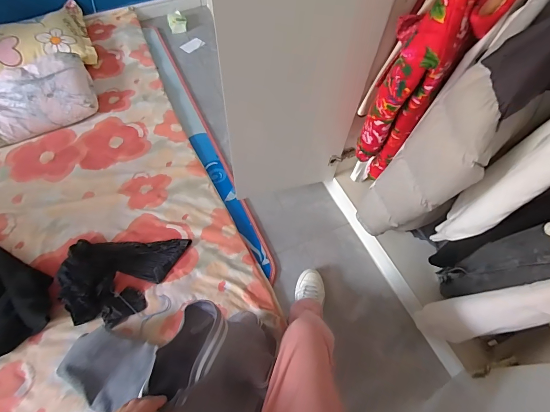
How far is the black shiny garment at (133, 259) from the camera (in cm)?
107.0
